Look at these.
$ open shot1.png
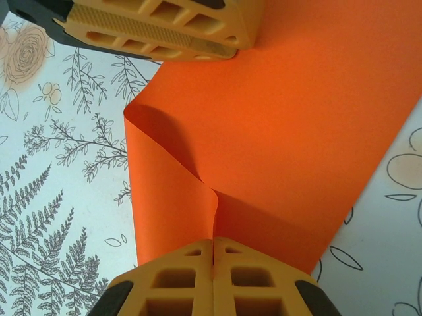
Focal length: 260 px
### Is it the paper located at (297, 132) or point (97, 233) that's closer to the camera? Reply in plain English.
The paper located at (297, 132) is nearer the lens.

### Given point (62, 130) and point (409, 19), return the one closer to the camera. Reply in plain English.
Looks like point (409, 19).

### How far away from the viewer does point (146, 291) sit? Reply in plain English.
The camera is 2.4 inches from point (146, 291).

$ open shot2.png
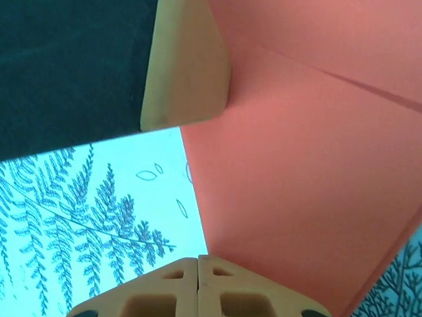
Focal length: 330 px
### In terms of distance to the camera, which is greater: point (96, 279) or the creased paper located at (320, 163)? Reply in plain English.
Point (96, 279), it's more distant.

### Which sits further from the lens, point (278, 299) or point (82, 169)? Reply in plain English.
I think point (82, 169).

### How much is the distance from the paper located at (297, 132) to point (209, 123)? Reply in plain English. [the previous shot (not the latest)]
Roughly 1.4 inches.

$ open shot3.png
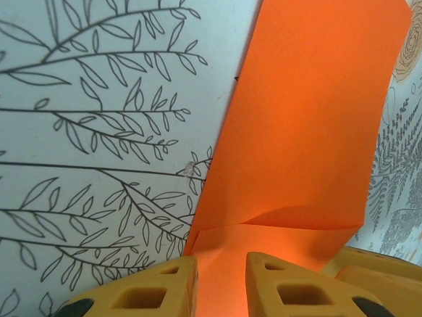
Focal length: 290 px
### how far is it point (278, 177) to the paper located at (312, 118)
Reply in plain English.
Approximately 1.0 inches.

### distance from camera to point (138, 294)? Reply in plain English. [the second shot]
The camera is 2.8 inches from point (138, 294).

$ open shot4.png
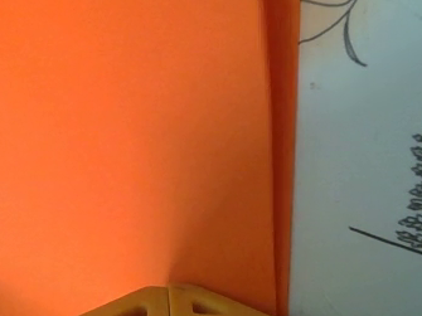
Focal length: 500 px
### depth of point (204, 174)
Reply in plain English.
It's 3.1 inches away.

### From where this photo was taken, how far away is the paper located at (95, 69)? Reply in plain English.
Around 3.4 inches.

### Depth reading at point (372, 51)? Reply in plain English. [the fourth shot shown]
It's roughly 2.4 inches from the lens.

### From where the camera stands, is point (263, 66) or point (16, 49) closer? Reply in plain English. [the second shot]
Point (16, 49) is closer to the camera.

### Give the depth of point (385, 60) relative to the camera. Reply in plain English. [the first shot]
3.4 inches or so.

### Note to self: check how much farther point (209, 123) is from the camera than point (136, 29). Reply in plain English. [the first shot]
It's 1.0 inches deeper.

